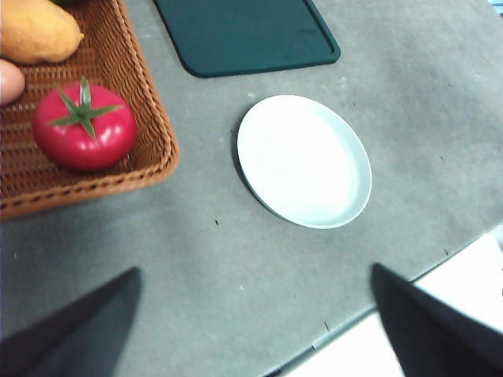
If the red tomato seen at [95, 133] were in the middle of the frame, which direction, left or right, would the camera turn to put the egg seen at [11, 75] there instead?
Left
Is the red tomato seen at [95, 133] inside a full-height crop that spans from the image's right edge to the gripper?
No
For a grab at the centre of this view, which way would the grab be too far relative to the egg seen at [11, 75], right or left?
Right
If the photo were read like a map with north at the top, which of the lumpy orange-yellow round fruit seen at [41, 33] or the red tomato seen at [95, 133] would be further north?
The lumpy orange-yellow round fruit
